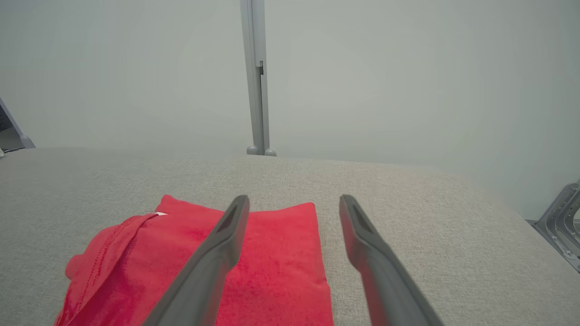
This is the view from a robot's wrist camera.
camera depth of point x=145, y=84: 73 cm.
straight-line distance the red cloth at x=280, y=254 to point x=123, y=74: 85 cm.
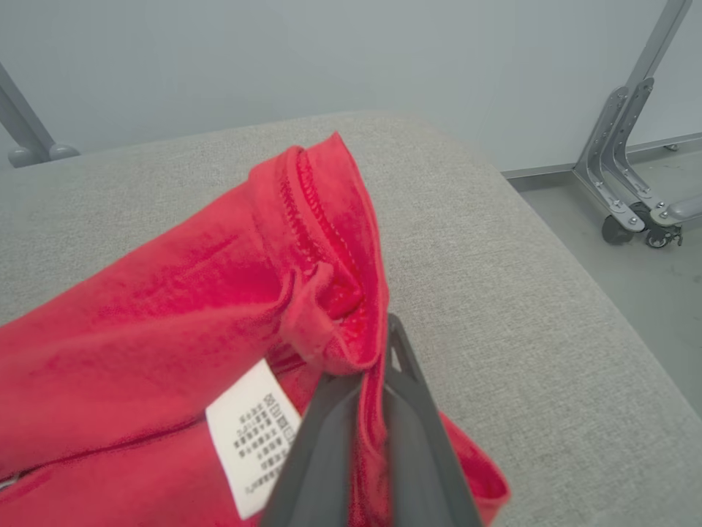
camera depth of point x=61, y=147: 59 cm.
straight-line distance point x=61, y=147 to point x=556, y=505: 77 cm.
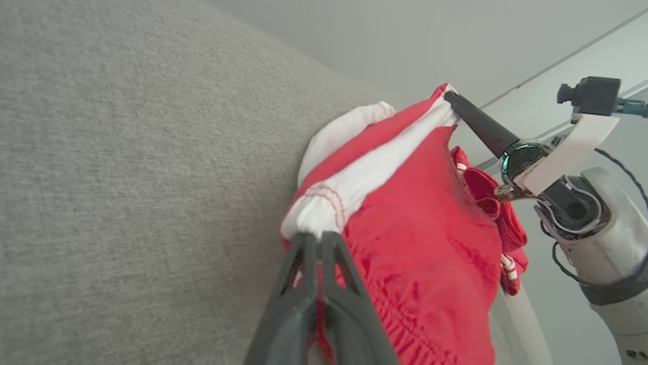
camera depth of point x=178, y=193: 16 cm.
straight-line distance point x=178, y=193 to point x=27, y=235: 6 cm.
